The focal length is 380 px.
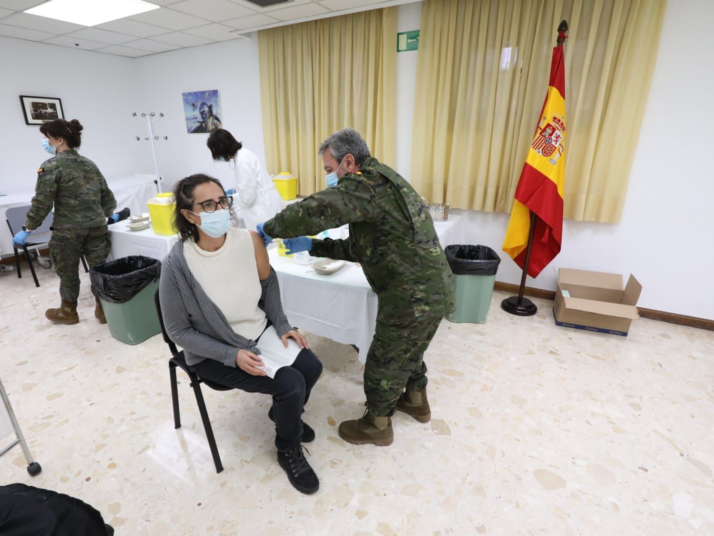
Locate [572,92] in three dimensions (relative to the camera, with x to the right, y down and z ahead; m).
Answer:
(1.56, -1.28, 2.83)

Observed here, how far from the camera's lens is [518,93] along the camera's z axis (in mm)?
2969

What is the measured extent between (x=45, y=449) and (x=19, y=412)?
40 centimetres

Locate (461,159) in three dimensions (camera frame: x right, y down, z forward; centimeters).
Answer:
(90, -95, 333)

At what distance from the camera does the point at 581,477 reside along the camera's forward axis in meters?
1.68

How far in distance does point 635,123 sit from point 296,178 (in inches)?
117

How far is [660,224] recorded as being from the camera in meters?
2.90

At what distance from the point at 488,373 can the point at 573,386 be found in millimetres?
461

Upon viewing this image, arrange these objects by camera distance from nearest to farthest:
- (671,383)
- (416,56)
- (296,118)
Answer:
1. (671,383)
2. (416,56)
3. (296,118)

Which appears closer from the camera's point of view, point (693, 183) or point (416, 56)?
point (693, 183)

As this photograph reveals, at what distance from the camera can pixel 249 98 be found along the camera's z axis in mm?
4365

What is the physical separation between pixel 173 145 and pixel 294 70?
7.80 ft

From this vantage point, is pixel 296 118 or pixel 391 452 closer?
pixel 391 452

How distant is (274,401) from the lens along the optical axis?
1.51 meters

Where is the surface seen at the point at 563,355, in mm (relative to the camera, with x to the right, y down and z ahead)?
(1357, 577, 2568)

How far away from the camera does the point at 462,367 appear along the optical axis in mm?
2420

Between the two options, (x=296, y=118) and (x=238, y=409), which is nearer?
(x=238, y=409)

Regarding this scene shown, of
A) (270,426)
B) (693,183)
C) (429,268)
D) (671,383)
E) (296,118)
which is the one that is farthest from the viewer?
(296,118)

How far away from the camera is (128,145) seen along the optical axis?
5346 mm

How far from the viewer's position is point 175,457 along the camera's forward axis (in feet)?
5.58

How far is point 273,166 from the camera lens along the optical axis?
4267mm

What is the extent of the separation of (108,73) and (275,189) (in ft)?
11.6

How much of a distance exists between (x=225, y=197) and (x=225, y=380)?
2.43 feet
